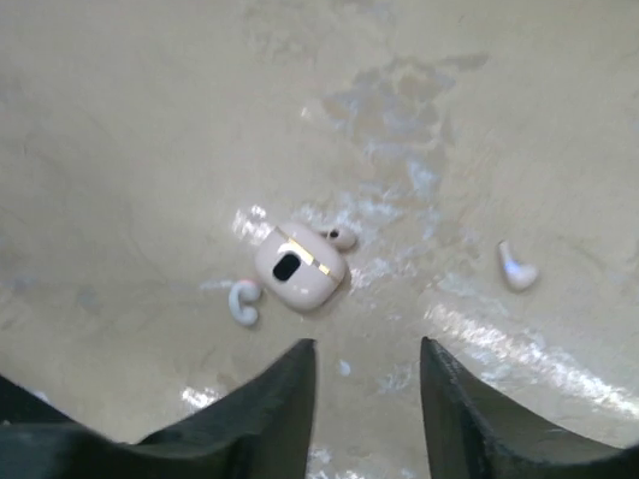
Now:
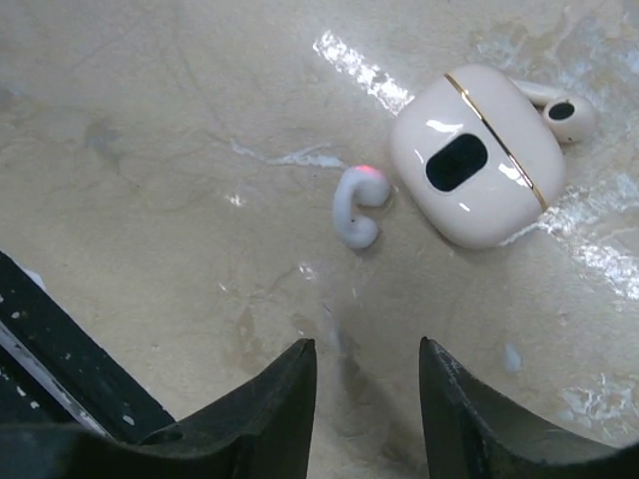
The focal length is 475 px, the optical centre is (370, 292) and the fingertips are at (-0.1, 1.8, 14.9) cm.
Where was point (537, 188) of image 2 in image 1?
[330, 272]
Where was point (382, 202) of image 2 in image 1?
[257, 298]
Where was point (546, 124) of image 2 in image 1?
[328, 242]
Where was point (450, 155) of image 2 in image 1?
[284, 264]
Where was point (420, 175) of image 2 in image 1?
[270, 276]
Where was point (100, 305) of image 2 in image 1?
[89, 402]
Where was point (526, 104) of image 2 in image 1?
[316, 234]
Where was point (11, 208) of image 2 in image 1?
[23, 354]
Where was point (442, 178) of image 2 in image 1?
[281, 276]
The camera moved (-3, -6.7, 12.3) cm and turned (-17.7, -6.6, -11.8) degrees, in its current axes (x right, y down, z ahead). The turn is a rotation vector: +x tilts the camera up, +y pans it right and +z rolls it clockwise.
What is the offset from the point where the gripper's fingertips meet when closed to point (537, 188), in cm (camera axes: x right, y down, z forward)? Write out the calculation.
In image 1: (330, 272)
Lens distortion: small
Corrected for the turn = (330, 272) rotated by (17.7, 6.6, 11.8) degrees = (405, 117)
Disparity in x = 405 - 537 = -132 px
Pixels from centre = 405 - 370 = 35 px
Depth = (focal length * move right - pixels from centre * move ahead) / disparity = (475 * (-3) - 35 * 12.3) / (-132) = (-1425 - 430.5) / (-132) = -1855.5 / (-132) = 14.1 cm
Right of the camera = (x - centre x) * depth / focal length = (537 - 370) * 14.1 / 475 = 5.0 cm
Down from the camera = (y - centre y) * depth / focal length = (188 - 292) * 14.1 / 475 = -3.1 cm
From the fingertips = (right, down, depth) - fingertips = (5.0, -3.1, 14.1) - (-0.1, 1.8, 14.9) = (5.1, -4.9, -0.8) cm
Would closing now pinch that exact spot? no
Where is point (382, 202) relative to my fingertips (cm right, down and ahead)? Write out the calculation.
In image 1: (257, 298)
Lens distortion: small
Corrected for the turn = (257, 298) rotated by (17.7, 6.6, 11.8) degrees = (326, 130)
Disparity in y = 130 - 202 = -72 px
Pixels from centre = 130 - 292 = -162 px
Depth = (focal length * move down - pixels from centre * move ahead) / disparity = (475 * (-6.7) - (-162) * 12.3) / (-72) = (-3182.5 - (-1992.6)) / (-72) = -1189.9 / (-72) = 16.5 cm
Right of the camera = (x - centre x) * depth / focal length = (382 - 370) * 16.5 / 475 = 0.4 cm
Down from the camera = (y - centre y) * depth / focal length = (202 - 292) * 16.5 / 475 = -3.1 cm
From the fingertips = (right, down, depth) - fingertips = (0.4, -3.1, 16.5) - (-0.1, 1.8, 14.9) = (0.5, -4.9, 1.6) cm
Would closing now pinch that exact spot? no
